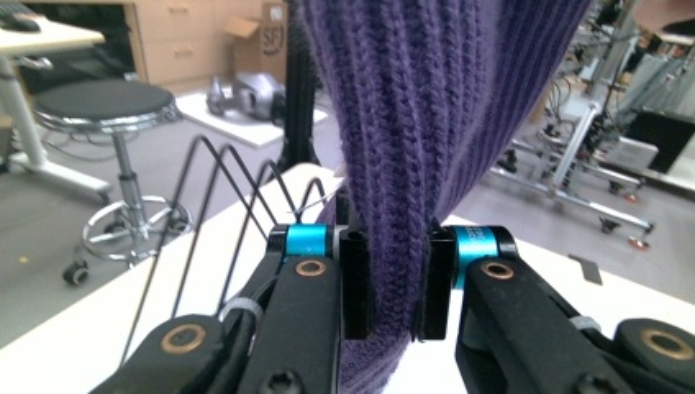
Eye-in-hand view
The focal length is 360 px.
Need depth of the ribbed knit @ x=426, y=123 from the camera.
A. 7.6 cm
B. 15.4 cm
Answer:
A
How far back from the lens is the surface at x=492, y=347?
A. 9.8 cm
B. 6.2 cm
C. 3.9 cm
Answer:
B
Is it the surface at x=413, y=279 or the surface at x=205, y=194 that's closer to the camera?
A. the surface at x=205, y=194
B. the surface at x=413, y=279
Answer:
B
Is the surface at x=353, y=266 nearer than 5 cm to the camera or not?
A. Yes
B. No
Answer:
B
what is distance of the surface at x=449, y=127 to the camera
A. 1.7 cm
B. 7.9 cm
C. 0.8 cm
D. 3.6 cm
Answer:
B
Find the distance between the surface at x=382, y=324 and the camera.
A. 15.9 cm
B. 9.1 cm
Answer:
B
